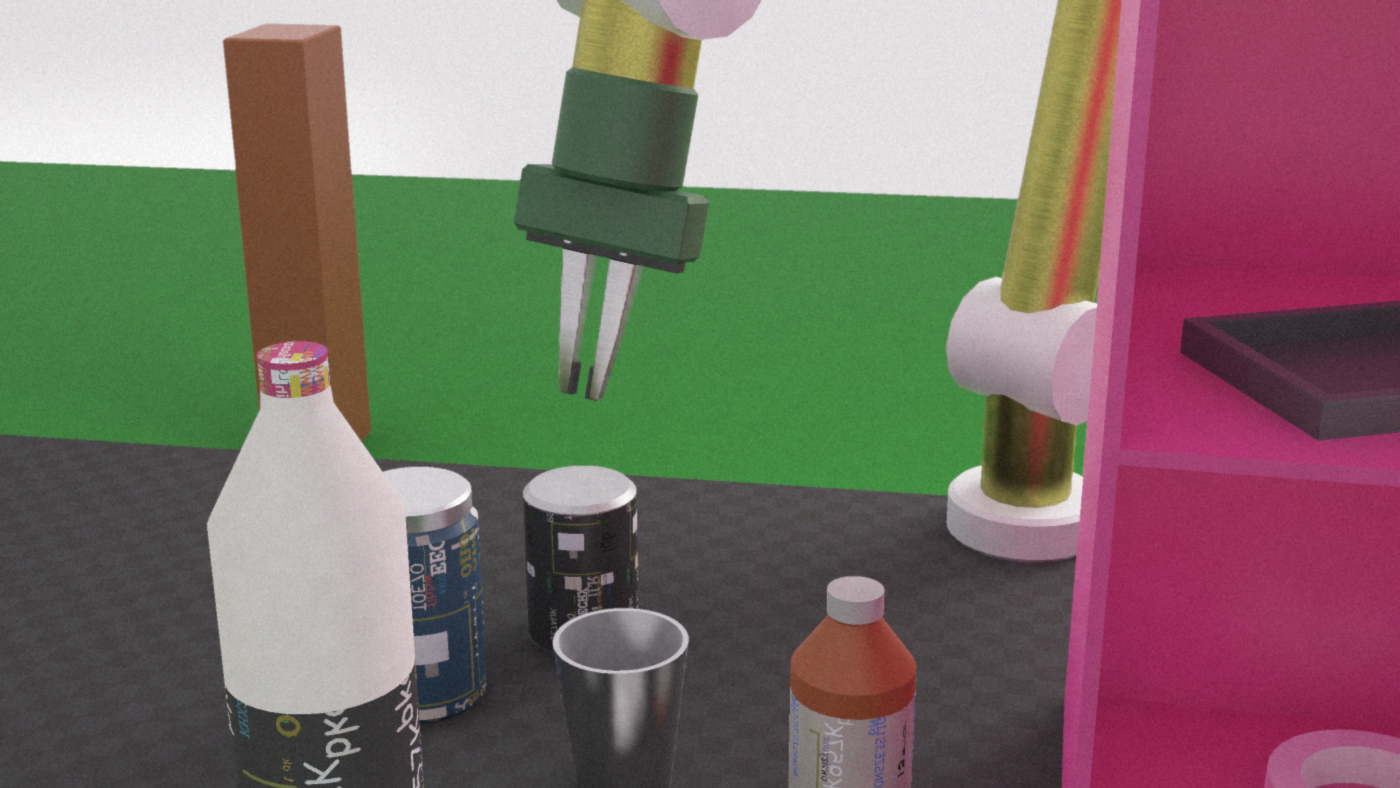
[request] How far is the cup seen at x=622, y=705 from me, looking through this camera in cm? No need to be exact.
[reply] The distance from the camera to the cup seen at x=622, y=705 comes out to 93 centimetres.
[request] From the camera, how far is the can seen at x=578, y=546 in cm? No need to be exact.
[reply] The distance from the camera to the can seen at x=578, y=546 comes out to 110 centimetres.
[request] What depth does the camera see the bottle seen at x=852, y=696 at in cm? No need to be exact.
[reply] The bottle seen at x=852, y=696 appears at a camera distance of 89 centimetres.
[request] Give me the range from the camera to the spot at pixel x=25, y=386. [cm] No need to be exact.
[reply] As far as I can tell, the spot at pixel x=25, y=386 is 380 centimetres from the camera.
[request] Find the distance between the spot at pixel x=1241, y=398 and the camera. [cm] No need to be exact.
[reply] As far as I can tell, the spot at pixel x=1241, y=398 is 77 centimetres from the camera.
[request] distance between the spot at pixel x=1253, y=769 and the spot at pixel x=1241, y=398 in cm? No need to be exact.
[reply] The direct distance between the spot at pixel x=1253, y=769 and the spot at pixel x=1241, y=398 works out to 32 centimetres.
